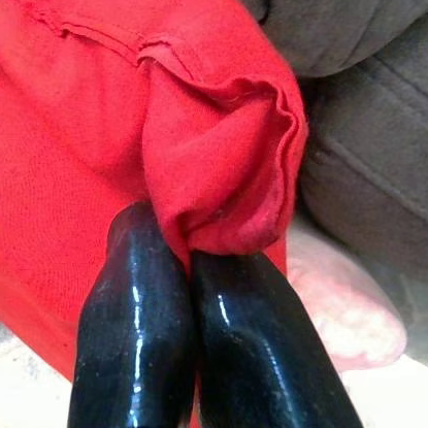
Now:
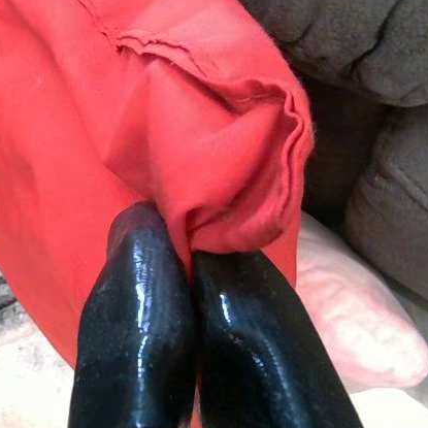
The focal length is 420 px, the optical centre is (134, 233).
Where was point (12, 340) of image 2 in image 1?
[7, 352]
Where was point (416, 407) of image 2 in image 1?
[413, 375]
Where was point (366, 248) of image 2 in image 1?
[328, 225]
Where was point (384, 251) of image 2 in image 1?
[343, 227]
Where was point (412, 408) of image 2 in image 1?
[409, 376]
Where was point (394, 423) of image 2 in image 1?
[393, 393]
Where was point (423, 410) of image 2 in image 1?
[420, 377]
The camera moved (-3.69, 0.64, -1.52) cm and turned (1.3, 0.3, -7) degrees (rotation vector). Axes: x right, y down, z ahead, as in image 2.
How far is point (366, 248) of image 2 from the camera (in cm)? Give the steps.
Same point in image 1: (328, 225)
Lens distortion: small
Corrected for the turn = (328, 225) rotated by (-1.3, -0.3, 7) degrees = (324, 258)
Parallax in x = 324 − 366 = -42 px
Pixels from centre = 324 − 134 = 190 px
Depth = (focal length × move right − pixels from centre × move ahead) ÷ parallax = (420 × (-3.69) − 190 × (-1.52)) ÷ (-42) = (-1549.8 − (-288.8)) ÷ (-42) = -1261 ÷ (-42) = 30.0 cm
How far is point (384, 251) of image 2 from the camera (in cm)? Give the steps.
Same point in image 1: (343, 227)
Lens distortion: small
Corrected for the turn = (343, 227) rotated by (-1.3, -0.3, 7) degrees = (339, 262)
Parallax in x = 339 − 384 = -45 px
Pixels from centre = 339 − 134 = 205 px
Depth = (focal length × move right − pixels from centre × move ahead) ÷ parallax = (420 × (-3.69) − 205 × (-1.52)) ÷ (-45) = (-1549.8 − (-311.6)) ÷ (-45) = -1238.2 ÷ (-45) = 27.5 cm
